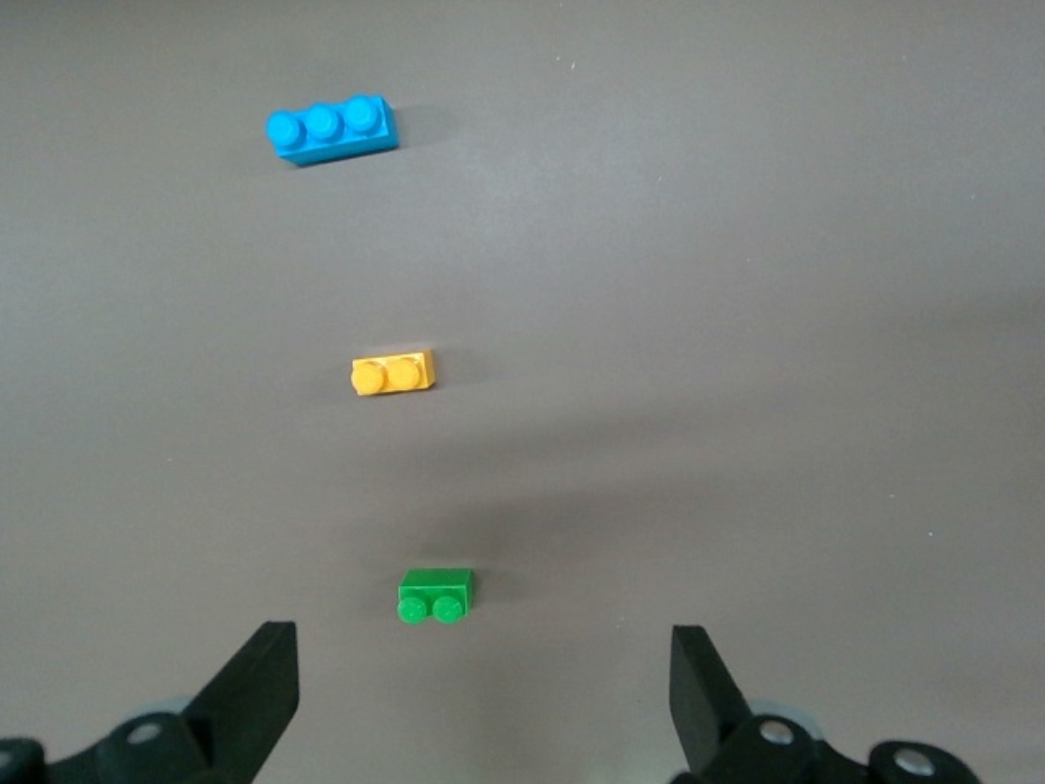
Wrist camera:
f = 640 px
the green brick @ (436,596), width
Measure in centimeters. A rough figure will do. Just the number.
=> 5
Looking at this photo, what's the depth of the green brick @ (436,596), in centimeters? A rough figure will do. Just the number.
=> 58
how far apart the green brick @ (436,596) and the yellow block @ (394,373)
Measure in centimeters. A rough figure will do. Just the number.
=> 21
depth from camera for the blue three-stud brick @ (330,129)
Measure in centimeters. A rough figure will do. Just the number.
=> 50
